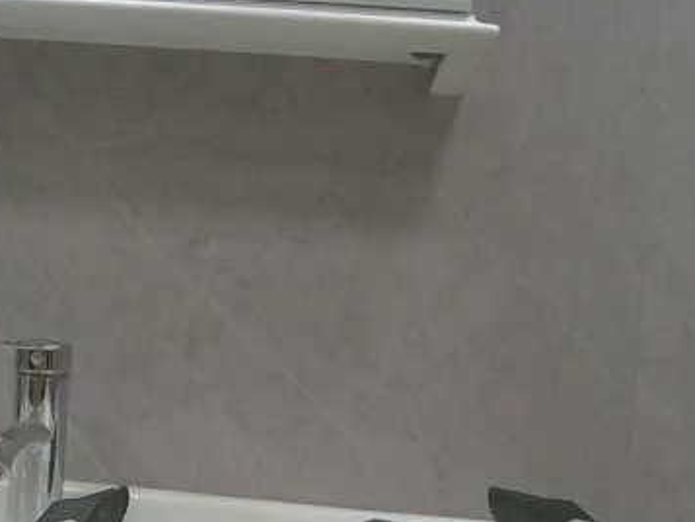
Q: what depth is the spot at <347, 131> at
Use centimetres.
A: Approximately 67.9 centimetres.
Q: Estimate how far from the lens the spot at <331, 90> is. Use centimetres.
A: Approximately 68.1 centimetres.
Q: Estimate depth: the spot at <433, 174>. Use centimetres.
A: Approximately 67.9 centimetres.
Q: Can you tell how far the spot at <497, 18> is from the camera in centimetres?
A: Approximately 69.5 centimetres.
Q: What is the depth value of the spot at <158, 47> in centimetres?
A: Approximately 67.7 centimetres.
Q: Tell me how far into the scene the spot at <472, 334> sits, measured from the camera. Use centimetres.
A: Approximately 66.9 centimetres.
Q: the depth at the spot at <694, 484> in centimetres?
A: Approximately 66.7 centimetres.
